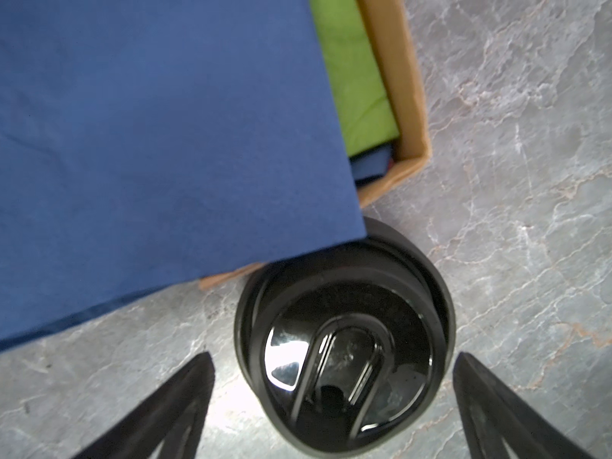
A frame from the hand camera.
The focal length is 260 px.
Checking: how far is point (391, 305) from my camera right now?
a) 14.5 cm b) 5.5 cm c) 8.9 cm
c
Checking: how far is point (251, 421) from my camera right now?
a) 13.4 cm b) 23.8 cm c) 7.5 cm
a
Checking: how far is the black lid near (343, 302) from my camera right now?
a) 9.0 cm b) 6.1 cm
a
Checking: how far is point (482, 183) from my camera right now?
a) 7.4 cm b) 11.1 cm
b
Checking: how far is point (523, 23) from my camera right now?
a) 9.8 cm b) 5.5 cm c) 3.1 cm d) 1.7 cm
a
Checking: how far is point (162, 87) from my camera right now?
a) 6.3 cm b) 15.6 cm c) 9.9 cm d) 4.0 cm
a
